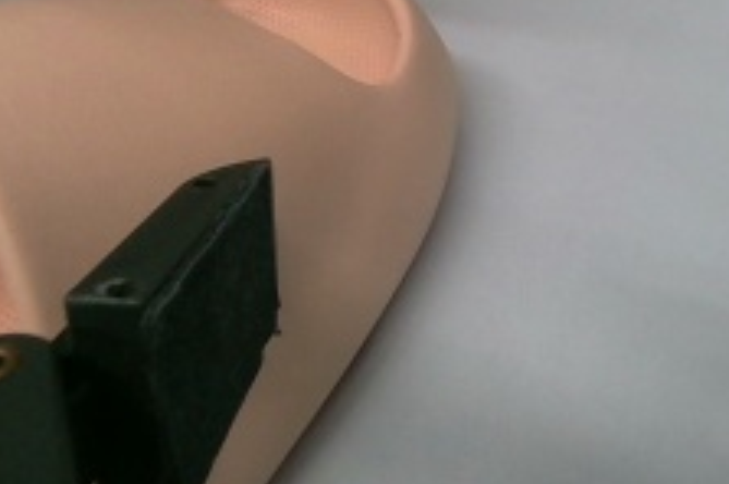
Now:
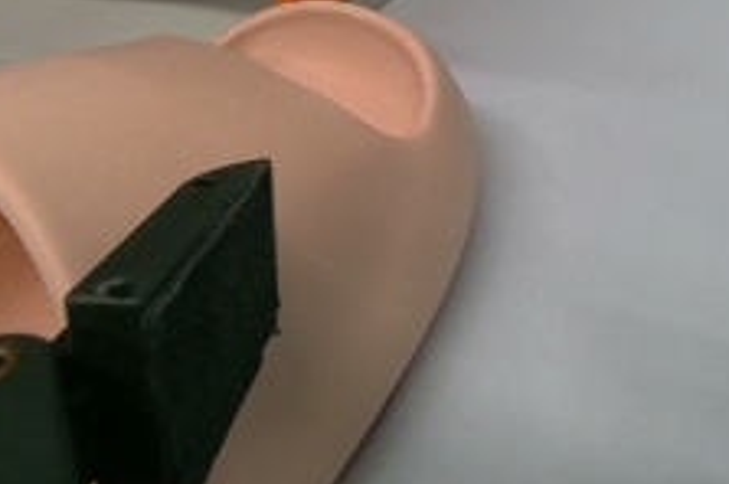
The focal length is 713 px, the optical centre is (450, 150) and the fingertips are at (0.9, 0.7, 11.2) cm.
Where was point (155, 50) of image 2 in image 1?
out of view
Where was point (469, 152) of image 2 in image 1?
[447, 101]
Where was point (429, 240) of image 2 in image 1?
[403, 190]
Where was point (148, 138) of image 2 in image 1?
[104, 83]
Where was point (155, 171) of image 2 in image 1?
[115, 124]
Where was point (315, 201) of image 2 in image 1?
[283, 148]
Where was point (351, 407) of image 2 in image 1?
[321, 358]
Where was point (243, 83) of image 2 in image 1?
[214, 32]
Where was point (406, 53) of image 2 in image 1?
[384, 1]
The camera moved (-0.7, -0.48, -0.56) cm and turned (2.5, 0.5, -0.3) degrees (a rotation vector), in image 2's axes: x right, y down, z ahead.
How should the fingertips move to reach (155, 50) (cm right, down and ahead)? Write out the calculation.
Match in image 1: out of view, so can't triangulate
Depth ≈ 15.9 cm
Right of the camera = (x - centre x) · depth / focal length = (155 - 450) · 15.9 / 713 = -6.6 cm
Down from the camera = (y - centre y) · depth / focal length = (50 - 150) · 15.9 / 713 = -2.2 cm
Offset = (right, down, depth) - fingertips = (-6.6, -2.2, 15.9) - (0.9, 0.7, 11.2) = (-7.5, -2.9, 4.7) cm
If I closed now, would that point be between the fingertips? no
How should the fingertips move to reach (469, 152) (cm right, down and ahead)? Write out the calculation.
Match in image 1: (447, 101)
Lens distortion: small
Corrected for the turn = (447, 101) rotated by (-2.5, -0.5, 0.3) degrees = (441, 132)
Disparity in x = 441 - 469 = -28 px
Pixels from centre = 441 - 450 = -9 px
Depth = (focal length · move right - pixels from centre · move ahead) / disparity = (713 · (-0.7) - (-9) · (-0.56)) / (-28) = (-499.1 - 5.04) / (-28) = -504.14 / (-28) = 18.0 cm
Right of the camera = (x - centre x) · depth / focal length = (469 - 450) · 18.0 / 713 = 0.5 cm
Down from the camera = (y - centre y) · depth / focal length = (152 - 150) · 18.0 / 713 = 0.1 cm
Offset = (right, down, depth) - fingertips = (0.5, 0.1, 18.0) - (0.9, 0.7, 11.2) = (-0.4, -0.6, 6.8) cm
If I closed now, would that point be between the fingertips? no
